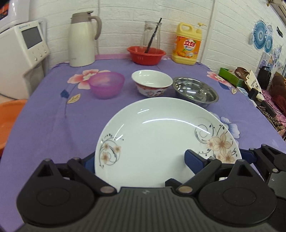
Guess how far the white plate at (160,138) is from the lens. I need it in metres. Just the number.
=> 0.160
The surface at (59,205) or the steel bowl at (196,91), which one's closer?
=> surface at (59,205)
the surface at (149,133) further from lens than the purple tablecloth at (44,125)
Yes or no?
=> No.
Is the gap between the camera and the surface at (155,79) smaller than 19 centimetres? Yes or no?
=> No.
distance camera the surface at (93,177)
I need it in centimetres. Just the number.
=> 6.9
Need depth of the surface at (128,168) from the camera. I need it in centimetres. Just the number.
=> 13.6
